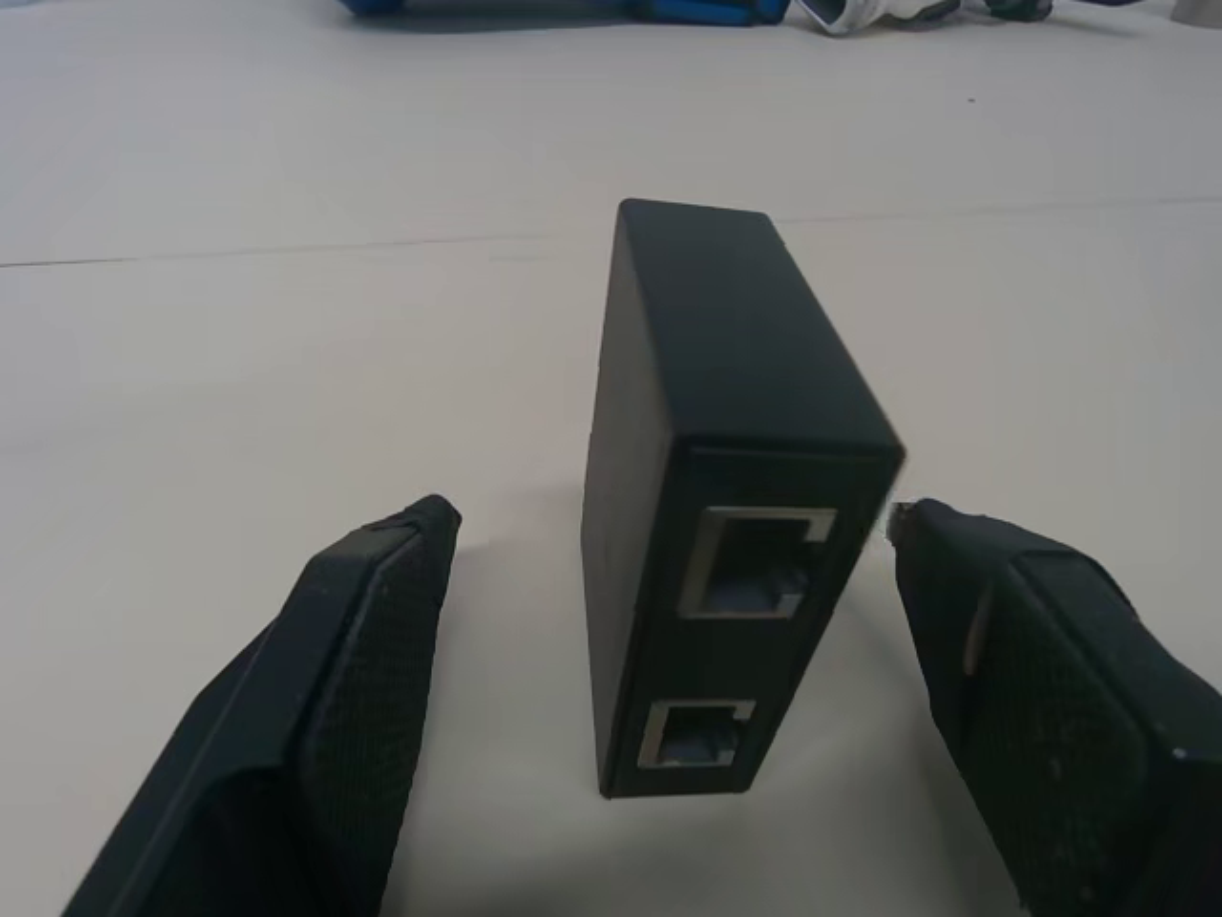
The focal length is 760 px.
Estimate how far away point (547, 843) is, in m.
0.09
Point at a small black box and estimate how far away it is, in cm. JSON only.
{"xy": [749, 453], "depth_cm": 6.2}
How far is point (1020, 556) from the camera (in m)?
0.07
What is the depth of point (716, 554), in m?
0.07
